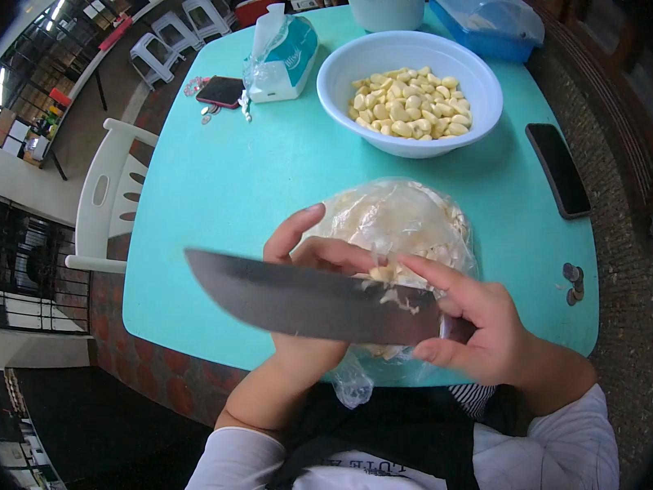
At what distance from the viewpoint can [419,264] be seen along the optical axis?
161 mm

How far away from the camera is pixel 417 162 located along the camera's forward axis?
0.323 metres

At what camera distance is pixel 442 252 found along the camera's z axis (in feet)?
0.775

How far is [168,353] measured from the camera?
1.102 metres

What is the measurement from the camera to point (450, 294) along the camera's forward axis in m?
0.149

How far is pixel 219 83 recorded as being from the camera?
46.9 cm

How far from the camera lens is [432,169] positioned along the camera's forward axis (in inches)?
12.49

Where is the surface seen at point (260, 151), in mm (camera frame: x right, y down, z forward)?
(-114, -163, 404)

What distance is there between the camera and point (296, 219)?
14.9 cm

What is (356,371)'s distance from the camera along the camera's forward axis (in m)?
0.214
